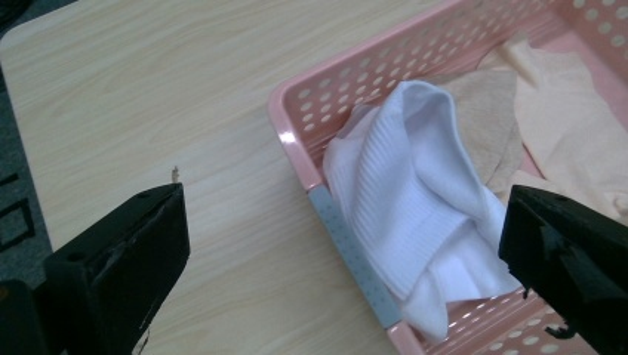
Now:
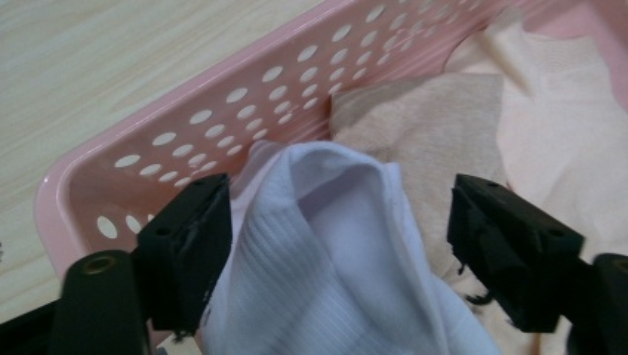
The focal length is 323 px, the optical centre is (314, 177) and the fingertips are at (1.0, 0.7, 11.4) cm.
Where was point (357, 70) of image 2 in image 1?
[422, 63]
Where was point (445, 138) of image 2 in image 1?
[479, 104]
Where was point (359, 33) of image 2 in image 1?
[430, 35]
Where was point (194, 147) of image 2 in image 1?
[330, 96]
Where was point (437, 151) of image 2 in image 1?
[475, 112]
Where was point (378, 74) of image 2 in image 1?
[433, 70]
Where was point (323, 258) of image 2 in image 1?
[409, 162]
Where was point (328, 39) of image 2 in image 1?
[415, 35]
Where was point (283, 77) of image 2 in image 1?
[387, 56]
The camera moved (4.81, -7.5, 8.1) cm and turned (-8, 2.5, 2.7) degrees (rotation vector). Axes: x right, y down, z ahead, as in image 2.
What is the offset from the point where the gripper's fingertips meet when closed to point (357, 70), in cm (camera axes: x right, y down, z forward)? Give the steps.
Same point in image 1: (422, 63)
Lens distortion: small
Corrected for the turn = (422, 63) rotated by (8, -2.5, -2.7) degrees = (406, 6)
Shift in y = 6 - 70 = -64 px
Pixels from centre = 6 - 177 = -171 px
Depth = (focal length * move down - pixels from centre * move ahead) / shift = (323 * (-7.5) - (-171) * 8.1) / (-64) = (-2422.5 - (-1385.1)) / (-64) = -1037.4 / (-64) = 16.2 cm
Right of the camera = (x - centre x) * depth / focal length = (357 - 314) * 16.2 / 323 = 2.2 cm
Down from the camera = (y - centre y) * depth / focal length = (70 - 177) * 16.2 / 323 = -5.4 cm
From the fingertips = (right, down, depth) - fingertips = (2.2, -5.4, 16.2) - (1.0, 0.7, 11.4) = (1.2, -6.1, 4.8) cm
Between the fingers? no
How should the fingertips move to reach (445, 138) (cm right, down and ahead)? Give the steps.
Same point in image 1: (479, 104)
Lens distortion: small
Corrected for the turn = (479, 104) rotated by (8, -2.5, -2.7) degrees = (464, 49)
Shift in y = 49 - 138 = -89 px
Pixels from centre = 49 - 177 = -128 px
Depth = (focal length * move down - pixels from centre * move ahead) / shift = (323 * (-7.5) - (-128) * 8.1) / (-89) = (-2422.5 - (-1036.8)) / (-89) = -1385.7 / (-89) = 15.6 cm
Right of the camera = (x - centre x) * depth / focal length = (445 - 314) * 15.6 / 323 = 6.3 cm
Down from the camera = (y - centre y) * depth / focal length = (138 - 177) * 15.6 / 323 = -1.9 cm
From the fingertips = (right, down, depth) - fingertips = (6.3, -1.9, 15.6) - (1.0, 0.7, 11.4) = (5.3, -2.6, 4.2) cm
Between the fingers? no
